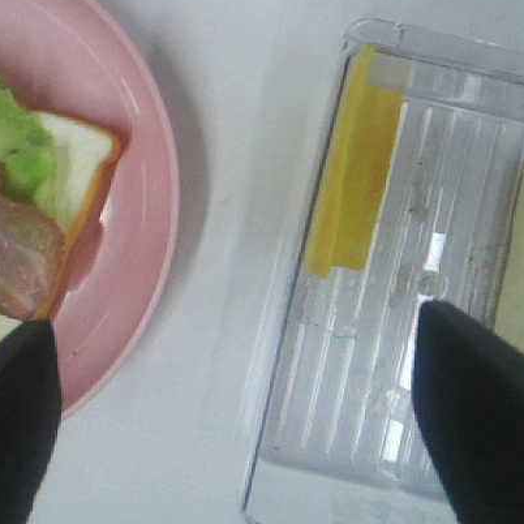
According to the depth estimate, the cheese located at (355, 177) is 27.6 cm from the camera.
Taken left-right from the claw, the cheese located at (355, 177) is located 5.8 cm right.
